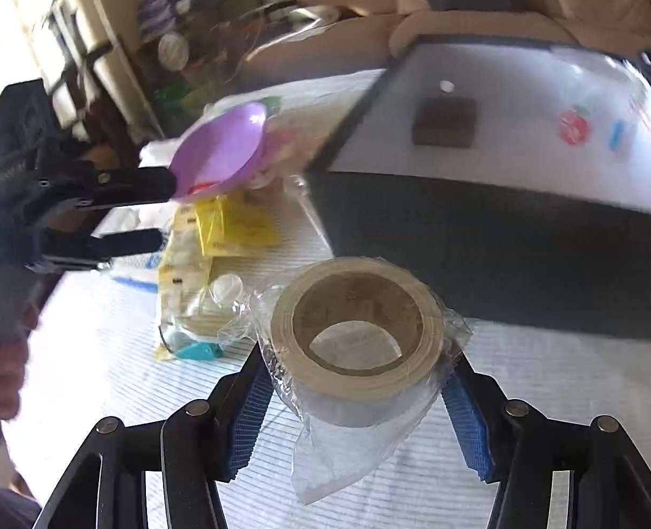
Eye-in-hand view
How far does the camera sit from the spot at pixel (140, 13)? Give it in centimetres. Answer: 125.7 cm
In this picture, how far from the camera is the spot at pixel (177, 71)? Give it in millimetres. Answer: 1471 mm
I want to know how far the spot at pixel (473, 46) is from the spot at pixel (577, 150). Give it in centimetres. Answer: 18.0 cm
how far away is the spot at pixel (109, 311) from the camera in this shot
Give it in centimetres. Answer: 34.4 cm
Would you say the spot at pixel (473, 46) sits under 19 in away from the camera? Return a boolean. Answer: True
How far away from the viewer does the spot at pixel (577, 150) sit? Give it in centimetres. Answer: 27.3 cm
